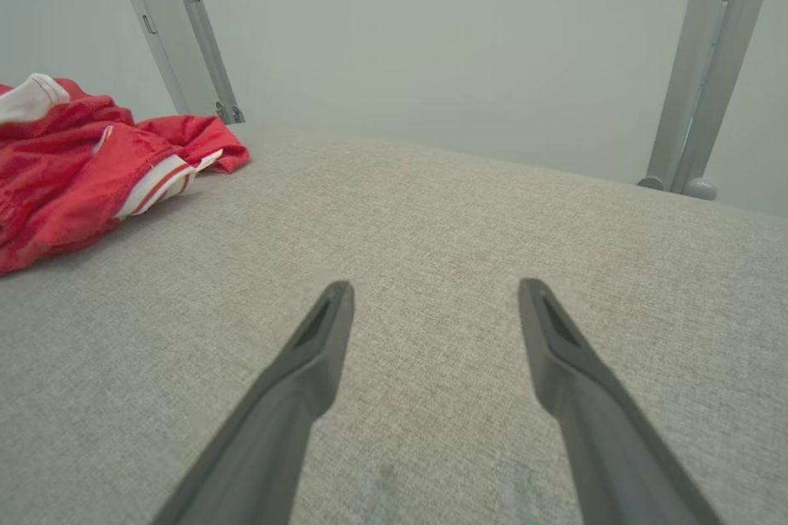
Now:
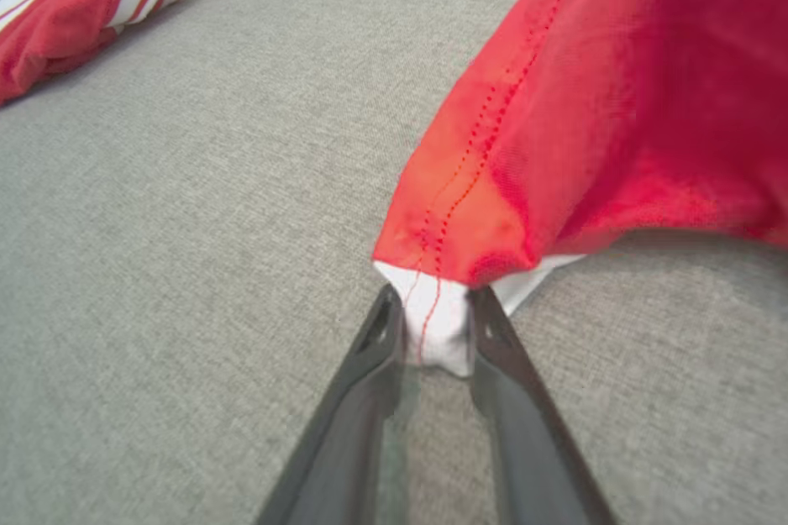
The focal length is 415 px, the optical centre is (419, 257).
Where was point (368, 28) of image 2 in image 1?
[329, 254]
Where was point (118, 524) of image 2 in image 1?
out of view
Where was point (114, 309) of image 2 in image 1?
[83, 516]
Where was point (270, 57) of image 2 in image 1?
[247, 270]
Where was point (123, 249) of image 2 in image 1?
[98, 454]
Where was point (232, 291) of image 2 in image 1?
hidden
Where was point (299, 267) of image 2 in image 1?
hidden
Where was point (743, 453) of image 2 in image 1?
out of view
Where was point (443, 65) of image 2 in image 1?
[380, 301]
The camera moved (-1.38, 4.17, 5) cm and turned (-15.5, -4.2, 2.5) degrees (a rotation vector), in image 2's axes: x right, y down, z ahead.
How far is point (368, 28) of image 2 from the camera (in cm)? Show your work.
Same point in image 1: (329, 254)
Lens distortion: small
Without the rotation = (329, 254) rotated by (15.5, 4.2, -2.5) degrees = (355, 143)
Disparity in y = 143 - 28 = 115 px
Pixels from centre = 143 - 257 = -114 px
Depth = (focal length · move down - pixels from centre · move ahead) / disparity = (415 · 4.17 - (-114) · 5) / 115 = (1730.55 - (-570)) / 115 = 2300.55 / 115 = 20.0 cm
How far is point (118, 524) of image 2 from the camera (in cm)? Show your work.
Same point in image 1: out of view, so can't triangulate
Depth by eye ≈ 9.6 cm
